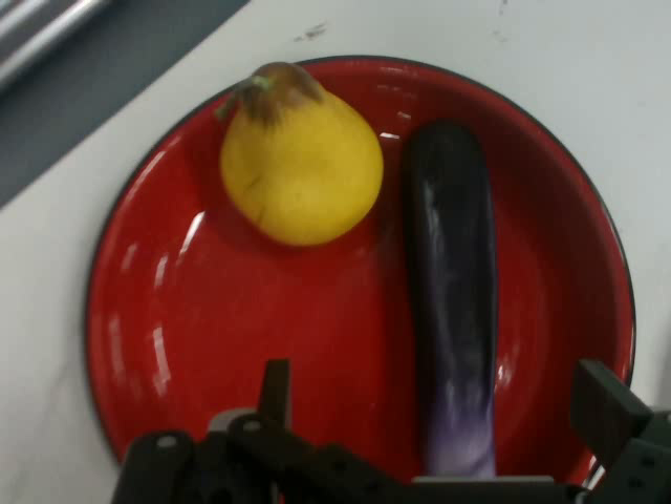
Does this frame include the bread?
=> no
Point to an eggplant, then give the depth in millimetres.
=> (451, 284), 266 mm
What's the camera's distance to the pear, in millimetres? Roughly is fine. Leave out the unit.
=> 248
